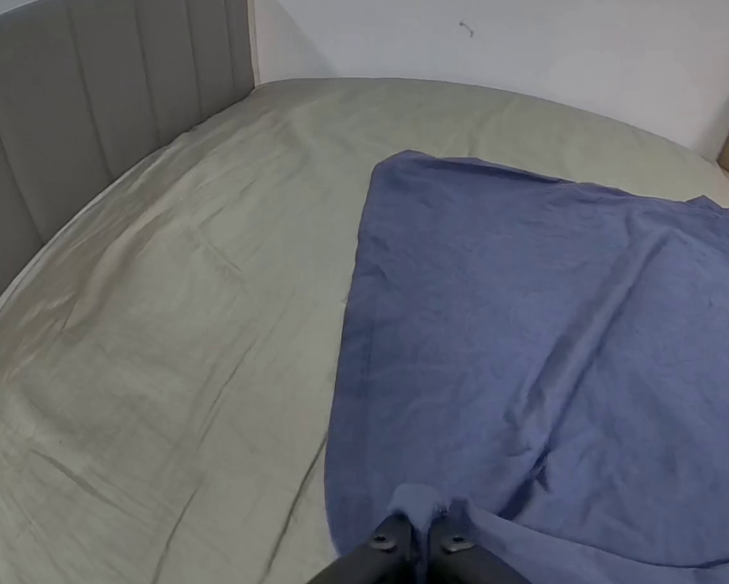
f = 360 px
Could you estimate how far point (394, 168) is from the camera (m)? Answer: 0.414 metres
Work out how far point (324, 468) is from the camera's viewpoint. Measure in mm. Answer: 171 millimetres
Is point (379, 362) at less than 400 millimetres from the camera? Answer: Yes
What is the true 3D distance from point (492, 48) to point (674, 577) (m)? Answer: 1.127 metres
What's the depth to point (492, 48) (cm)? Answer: 83.5 centimetres
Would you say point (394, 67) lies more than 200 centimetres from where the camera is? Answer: No
